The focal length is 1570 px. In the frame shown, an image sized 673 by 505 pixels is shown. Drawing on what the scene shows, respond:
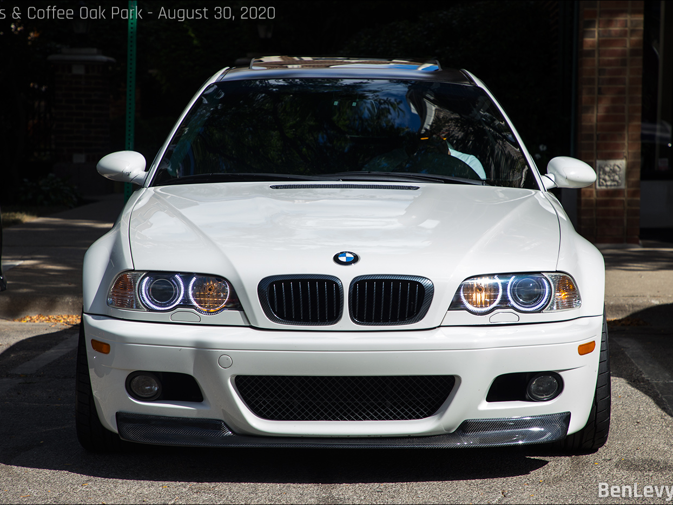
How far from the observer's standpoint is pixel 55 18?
2908cm

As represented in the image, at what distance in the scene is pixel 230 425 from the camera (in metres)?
5.53

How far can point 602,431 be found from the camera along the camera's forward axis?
624cm

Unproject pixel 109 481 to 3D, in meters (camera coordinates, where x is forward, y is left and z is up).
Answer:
(6.03, 0.87, -0.88)

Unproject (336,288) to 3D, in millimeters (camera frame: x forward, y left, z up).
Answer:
(5461, -1, -124)

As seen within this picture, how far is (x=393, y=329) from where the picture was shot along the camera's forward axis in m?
5.41

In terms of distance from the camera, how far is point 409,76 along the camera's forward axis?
27.9ft

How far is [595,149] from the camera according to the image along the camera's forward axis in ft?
54.4

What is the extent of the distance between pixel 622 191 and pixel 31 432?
35.0 feet

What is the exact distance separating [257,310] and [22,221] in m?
16.9

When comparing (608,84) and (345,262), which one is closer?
(345,262)

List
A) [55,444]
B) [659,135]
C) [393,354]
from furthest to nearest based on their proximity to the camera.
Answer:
[659,135], [55,444], [393,354]

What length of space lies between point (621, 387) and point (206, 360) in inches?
146

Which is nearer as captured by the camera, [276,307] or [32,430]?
[276,307]

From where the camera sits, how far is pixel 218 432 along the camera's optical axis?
218 inches

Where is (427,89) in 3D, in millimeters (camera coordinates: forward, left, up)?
(8333, -480, 863)

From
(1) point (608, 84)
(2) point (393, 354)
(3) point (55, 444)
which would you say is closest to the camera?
(2) point (393, 354)

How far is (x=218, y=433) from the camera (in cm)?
554

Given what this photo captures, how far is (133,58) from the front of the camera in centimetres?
1302

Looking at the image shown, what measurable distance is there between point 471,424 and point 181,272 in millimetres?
1154

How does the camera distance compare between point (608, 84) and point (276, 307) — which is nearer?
point (276, 307)

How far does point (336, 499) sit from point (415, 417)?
49 cm

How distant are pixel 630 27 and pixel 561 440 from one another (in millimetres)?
10832
